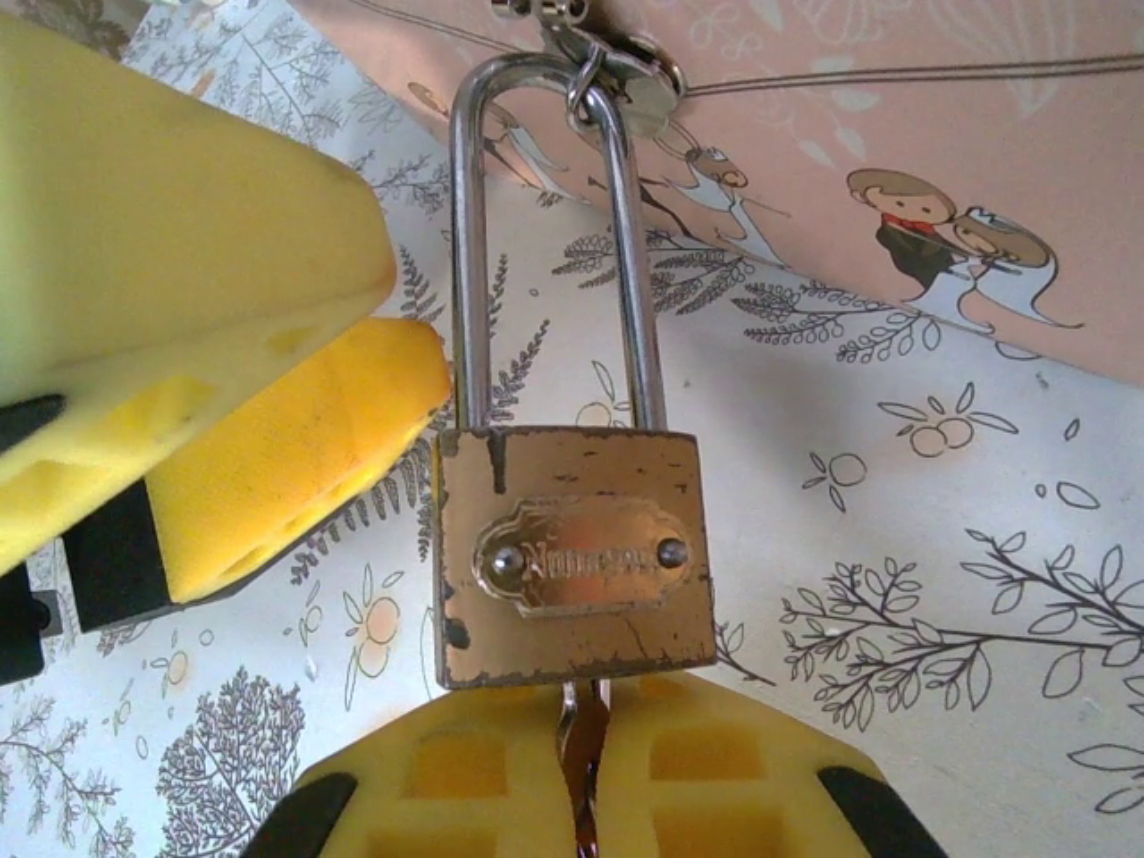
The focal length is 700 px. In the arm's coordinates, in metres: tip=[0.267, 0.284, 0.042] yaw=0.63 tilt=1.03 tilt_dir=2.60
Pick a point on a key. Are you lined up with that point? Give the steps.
Key: at (578, 737)
Where the gripper would land if lowered vertically: (679, 709)
Gap right in the image ≈ 0.009 m, ignoring height (the point only appears left of the landing spot because of the viewpoint)
Gap up in the image ≈ -0.006 m
Image right, in the arm's axes = (cos(yaw), sin(yaw)) = (cos(0.63), sin(0.63)) = (0.808, 0.589)
Image up, in the arm's axes = (-sin(yaw), cos(yaw)) = (-0.589, 0.808)
Move = gap right × image right + gap up × image up = 0.009 × (0.808, 0.589) + (-0.006) × (-0.589, 0.808) = (0.011, 0.000) m
New position = tip + move = (0.267, 0.284) + (0.011, 0.000) = (0.278, 0.284) m
Length of the move = √(0.011² + 0.000²) = 0.011 m
Lined up (within 0.02 m)? 0.011 < 0.02, so yes
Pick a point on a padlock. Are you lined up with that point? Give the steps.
Padlock: at (572, 555)
Where the gripper would land if lowered vertically: (679, 709)
Gap right in the image ≈ 0.017 m, ignoring height (the point only appears left of the landing spot because of the viewpoint)
Gap up in the image ≈ 0.010 m
Image right, in the arm's axes = (cos(yaw), sin(yaw)) = (cos(0.63), sin(0.63)) = (0.808, 0.589)
Image up, in the arm's axes = (-sin(yaw), cos(yaw)) = (-0.589, 0.808)
Move = gap right × image right + gap up × image up = 0.017 × (0.808, 0.589) + 0.010 × (-0.589, 0.808) = (0.008, 0.018) m
New position = tip + move = (0.267, 0.284) + (0.008, 0.018) = (0.275, 0.302) m
Length of the move = √(0.008² + 0.018²) = 0.01970 m
Lined up (within 0.02 m)? 0.01970 < 0.02, so yes
